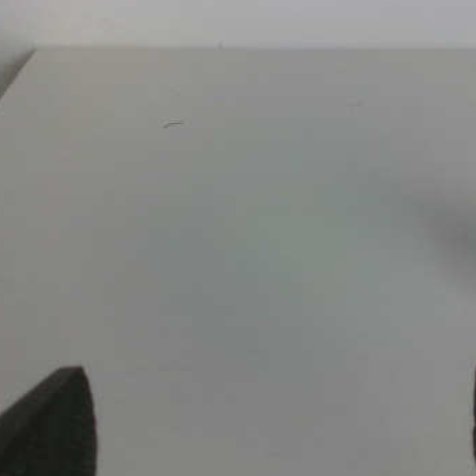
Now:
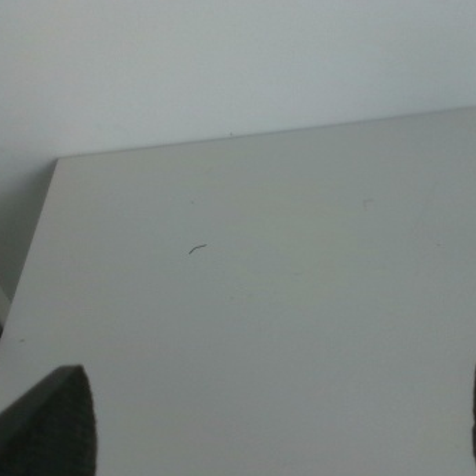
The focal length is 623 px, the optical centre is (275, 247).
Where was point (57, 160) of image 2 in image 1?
[34, 50]
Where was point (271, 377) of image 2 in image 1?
[239, 227]
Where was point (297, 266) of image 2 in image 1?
[277, 147]
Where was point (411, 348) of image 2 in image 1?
[391, 216]
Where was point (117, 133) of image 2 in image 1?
[103, 28]
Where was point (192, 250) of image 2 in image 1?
[167, 126]
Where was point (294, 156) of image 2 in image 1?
[283, 69]
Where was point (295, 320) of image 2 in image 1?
[271, 186]
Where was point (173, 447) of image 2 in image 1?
[124, 274]
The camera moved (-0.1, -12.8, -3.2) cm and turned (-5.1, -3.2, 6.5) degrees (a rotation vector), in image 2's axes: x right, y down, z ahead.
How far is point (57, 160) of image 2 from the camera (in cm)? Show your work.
Same point in image 1: (34, 50)
Lens distortion: small
Corrected for the turn = (34, 50) rotated by (5.1, 3.2, -6.5) degrees = (43, 19)
Disparity in y = 19 − 160 = -141 px
Pixels from centre = 19 − 247 = -228 px
Depth = (focal length × move down − pixels from centre × move ahead) ÷ disparity = (623 × (-12.8) − (-228) × (-3.2)) ÷ (-141) = (-7974.4 − 729.6) ÷ (-141) = -8704 ÷ (-141) = 61.7 cm
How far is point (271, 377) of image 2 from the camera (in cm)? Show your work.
Same point in image 1: (239, 227)
Lens distortion: small
Corrected for the turn = (239, 227) rotated by (5.1, 3.2, -6.5) degrees = (268, 174)
Disparity in y = 174 − 377 = -203 px
Pixels from centre = 174 − 247 = -73 px
Depth = (focal length × move down − pixels from centre × move ahead) ÷ disparity = (623 × (-12.8) − (-73) × (-3.2)) ÷ (-203) = (-7974.4 − 233.6) ÷ (-203) = -8208 ÷ (-203) = 40.4 cm
